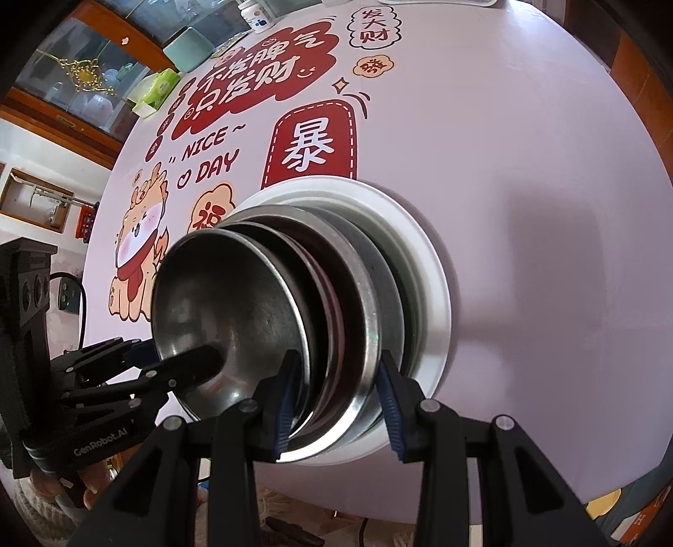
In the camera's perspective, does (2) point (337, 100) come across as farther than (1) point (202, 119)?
No

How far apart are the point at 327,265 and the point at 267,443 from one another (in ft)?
0.267

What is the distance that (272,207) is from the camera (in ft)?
0.454

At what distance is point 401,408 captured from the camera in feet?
0.253

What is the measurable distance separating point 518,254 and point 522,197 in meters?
0.048

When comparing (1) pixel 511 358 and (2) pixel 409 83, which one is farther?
(2) pixel 409 83

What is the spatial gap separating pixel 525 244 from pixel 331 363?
0.523ft

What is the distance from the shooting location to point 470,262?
0.532ft

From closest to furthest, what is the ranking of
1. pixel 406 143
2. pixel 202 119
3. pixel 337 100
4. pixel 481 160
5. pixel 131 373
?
1. pixel 481 160
2. pixel 406 143
3. pixel 337 100
4. pixel 131 373
5. pixel 202 119

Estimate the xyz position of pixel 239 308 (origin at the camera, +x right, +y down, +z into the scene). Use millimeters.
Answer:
(-56, 11, 141)

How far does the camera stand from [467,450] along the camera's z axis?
0.204ft

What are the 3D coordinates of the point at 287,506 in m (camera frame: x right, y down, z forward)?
(-0.049, 0.208, 0.177)

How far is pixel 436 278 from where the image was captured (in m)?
0.153

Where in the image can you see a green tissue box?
[158,86]

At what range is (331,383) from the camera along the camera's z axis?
0.108 metres

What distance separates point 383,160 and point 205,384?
0.215 metres

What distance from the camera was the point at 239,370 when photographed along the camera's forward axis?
14.2cm

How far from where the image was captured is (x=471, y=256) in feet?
0.533
